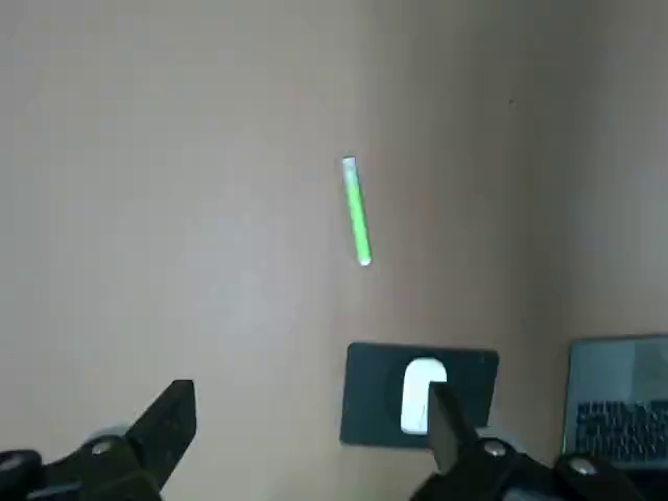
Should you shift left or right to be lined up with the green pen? Right!
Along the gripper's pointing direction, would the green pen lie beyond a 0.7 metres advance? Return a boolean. false
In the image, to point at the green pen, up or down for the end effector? Nudge it up.
